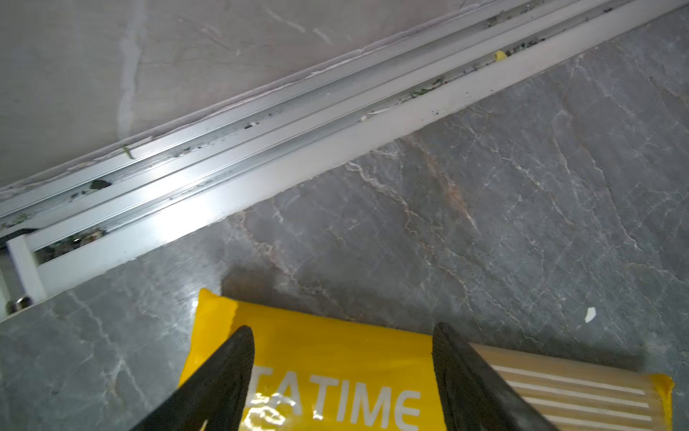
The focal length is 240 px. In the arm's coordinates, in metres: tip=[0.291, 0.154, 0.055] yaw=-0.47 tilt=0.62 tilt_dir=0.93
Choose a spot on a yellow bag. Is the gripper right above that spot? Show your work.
Yellow bag: pixel (338, 374)
Where the gripper would land: (334, 317)
Gap right in the picture: about 0.001 m
Gap up in the picture: about -0.020 m
Picture right, in the arm's axes = (cos(yaw), sin(yaw)) = (cos(-0.47), sin(-0.47)) = (0.892, -0.453)
Picture up, in the arm's axes = (-sin(yaw), cos(yaw)) = (0.453, 0.892)
Move = gap right * picture right + gap up * picture up = 0.001 * (0.892, -0.453) + (-0.020) * (0.453, 0.892) = (-0.008, -0.018) m
New position = tip + move = (0.291, 0.154) + (-0.008, -0.018) = (0.283, 0.136) m
Length of the move = sqrt((-0.008)^2 + (-0.018)^2) = 0.01970 m
Lined up (within 0.02 m)? 0.01970 < 0.02, so yes
